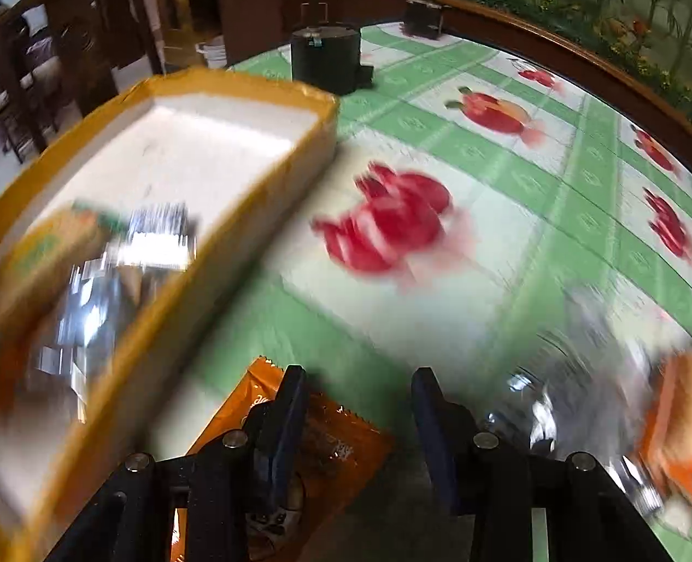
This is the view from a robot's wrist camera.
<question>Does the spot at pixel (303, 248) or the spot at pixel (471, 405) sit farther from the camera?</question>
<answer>The spot at pixel (303, 248) is further away.</answer>
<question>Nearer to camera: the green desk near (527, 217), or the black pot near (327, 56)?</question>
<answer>The green desk is closest.</answer>
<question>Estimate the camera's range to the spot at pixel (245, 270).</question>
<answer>Roughly 0.158 meters.</answer>
